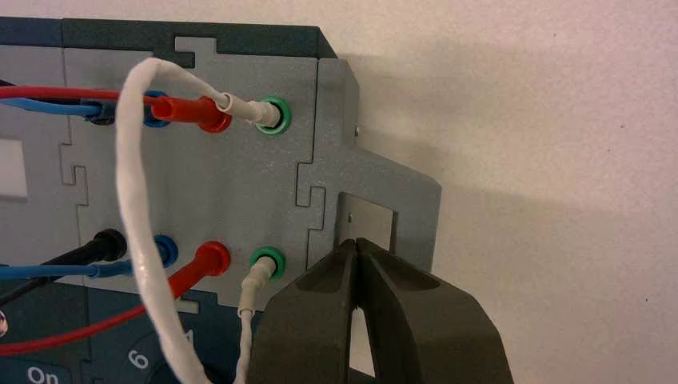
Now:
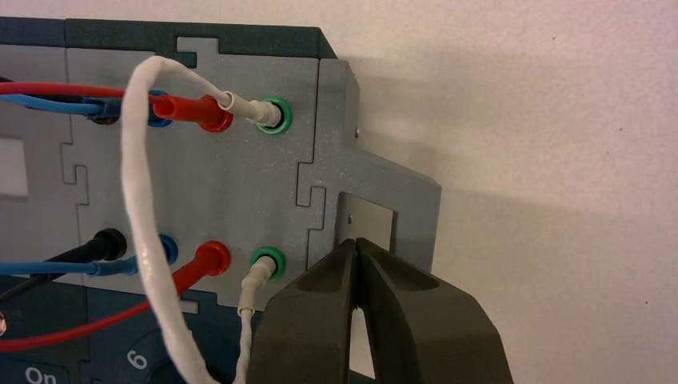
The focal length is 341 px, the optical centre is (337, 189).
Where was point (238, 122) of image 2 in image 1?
[237, 123]
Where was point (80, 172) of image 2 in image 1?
[79, 173]
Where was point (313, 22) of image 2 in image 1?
[312, 20]
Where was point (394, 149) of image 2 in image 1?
[394, 147]
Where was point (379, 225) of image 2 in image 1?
[379, 223]
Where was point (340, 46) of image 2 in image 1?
[339, 44]
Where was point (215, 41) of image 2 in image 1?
[213, 40]
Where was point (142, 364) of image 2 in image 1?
[143, 363]
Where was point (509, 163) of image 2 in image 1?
[510, 161]
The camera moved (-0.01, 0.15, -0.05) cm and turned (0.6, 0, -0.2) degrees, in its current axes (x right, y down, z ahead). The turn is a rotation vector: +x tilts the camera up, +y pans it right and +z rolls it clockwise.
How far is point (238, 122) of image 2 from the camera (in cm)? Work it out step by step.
In image 1: (237, 123)
Lens distortion: small
With the camera's turn undone = (237, 123) rotated by (-0.6, 0, 0.2) degrees = (237, 126)
Shift in y = 126 − 122 = 4 px, too small to triangulate
Estimated depth ≈ 12.7 cm
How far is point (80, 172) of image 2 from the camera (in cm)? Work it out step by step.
In image 1: (79, 173)
Lens distortion: small
With the camera's turn undone = (79, 173) rotated by (-0.6, 0, 0.2) degrees = (79, 176)
Shift in y = 176 − 172 = 4 px, too small to triangulate
Estimated depth ≈ 13.9 cm
